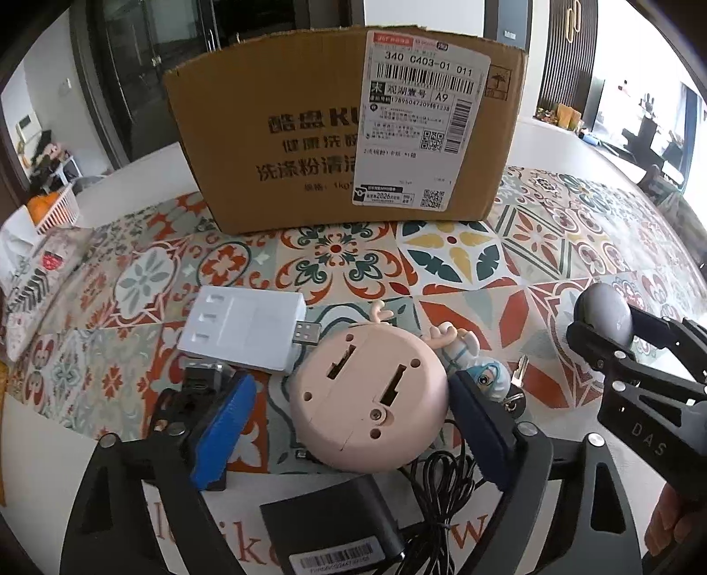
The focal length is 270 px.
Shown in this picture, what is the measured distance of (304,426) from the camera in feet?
0.34

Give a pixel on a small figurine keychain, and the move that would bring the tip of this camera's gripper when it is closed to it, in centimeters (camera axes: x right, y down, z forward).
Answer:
[484, 376], offset (6.4, 0.1, -1.5)

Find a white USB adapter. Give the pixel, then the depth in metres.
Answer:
[245,327], 0.148 metres

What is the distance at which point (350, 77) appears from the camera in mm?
112

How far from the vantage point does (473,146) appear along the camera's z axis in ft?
0.48

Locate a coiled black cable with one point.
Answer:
(442, 500)

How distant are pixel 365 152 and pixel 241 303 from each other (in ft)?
0.40

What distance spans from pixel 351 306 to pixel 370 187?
84 millimetres

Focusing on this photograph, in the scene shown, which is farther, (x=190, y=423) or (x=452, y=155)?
(x=452, y=155)

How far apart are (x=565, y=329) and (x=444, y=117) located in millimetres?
166

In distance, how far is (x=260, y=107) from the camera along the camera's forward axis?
123 mm

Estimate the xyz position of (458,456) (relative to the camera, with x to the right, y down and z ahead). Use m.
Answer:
(0.055, 0.079, 0.114)

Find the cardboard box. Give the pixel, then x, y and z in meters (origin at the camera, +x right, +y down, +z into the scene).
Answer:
[345, 133], at (-0.003, -0.102, 0.144)

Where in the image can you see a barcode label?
(337, 557)

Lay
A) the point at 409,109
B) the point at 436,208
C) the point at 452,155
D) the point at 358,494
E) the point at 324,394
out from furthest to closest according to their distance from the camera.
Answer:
the point at 436,208 > the point at 452,155 > the point at 409,109 > the point at 324,394 > the point at 358,494

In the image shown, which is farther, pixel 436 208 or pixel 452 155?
pixel 436 208

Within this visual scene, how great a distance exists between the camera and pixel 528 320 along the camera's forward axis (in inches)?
6.23

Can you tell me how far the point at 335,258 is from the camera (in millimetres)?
197

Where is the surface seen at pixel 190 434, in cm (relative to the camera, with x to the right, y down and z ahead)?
(-5.0, 4.2, 6.7)

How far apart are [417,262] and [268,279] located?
0.11 metres

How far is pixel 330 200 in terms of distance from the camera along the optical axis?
0.19 meters

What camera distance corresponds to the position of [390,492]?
0.358ft
